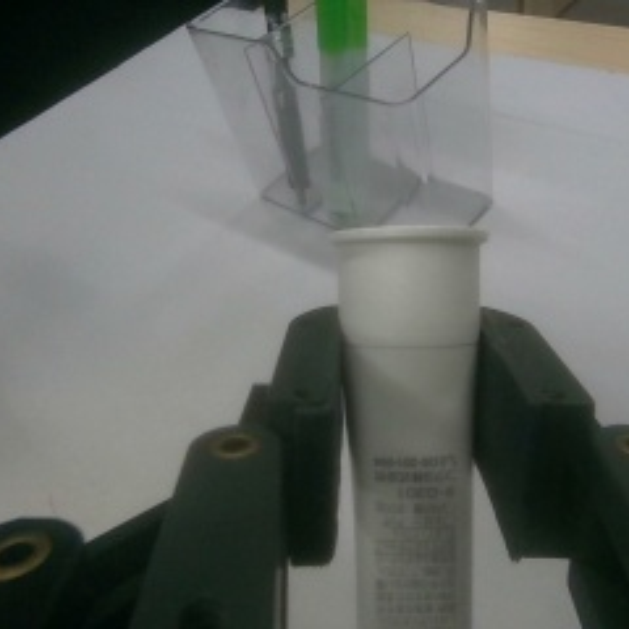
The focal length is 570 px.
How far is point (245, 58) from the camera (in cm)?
24.7
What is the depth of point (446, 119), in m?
0.23
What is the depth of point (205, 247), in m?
0.32
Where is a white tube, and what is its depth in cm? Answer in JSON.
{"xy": [407, 302], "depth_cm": 7.6}
